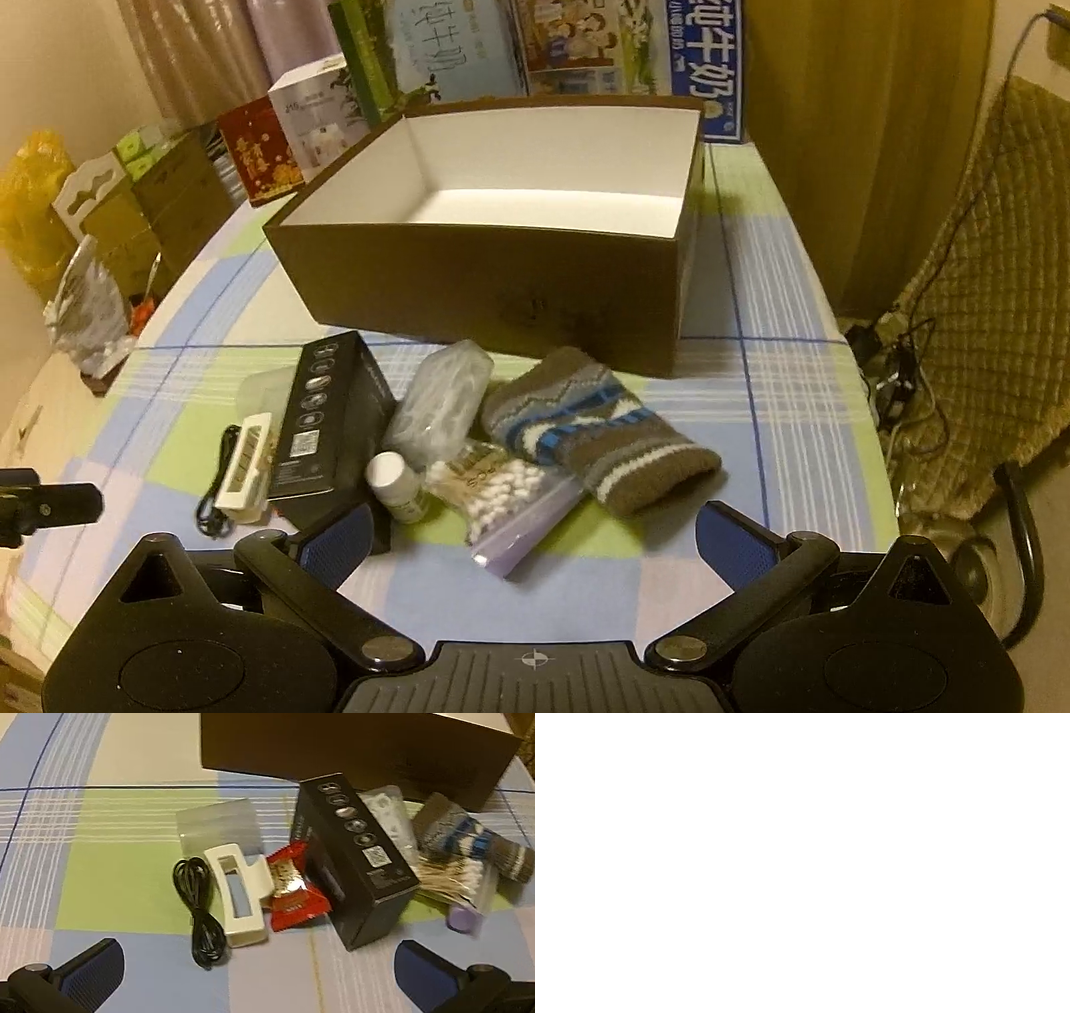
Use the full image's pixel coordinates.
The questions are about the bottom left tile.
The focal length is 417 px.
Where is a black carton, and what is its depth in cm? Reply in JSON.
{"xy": [354, 862], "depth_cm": 29.1}
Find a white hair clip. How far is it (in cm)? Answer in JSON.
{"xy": [239, 895], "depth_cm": 33.6}
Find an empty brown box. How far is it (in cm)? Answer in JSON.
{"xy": [354, 734], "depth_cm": 39.1}
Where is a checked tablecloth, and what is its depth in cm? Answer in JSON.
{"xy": [58, 756], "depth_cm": 44.2}
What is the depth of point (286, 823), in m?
0.415
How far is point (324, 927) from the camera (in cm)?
34.3
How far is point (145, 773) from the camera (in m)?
0.439
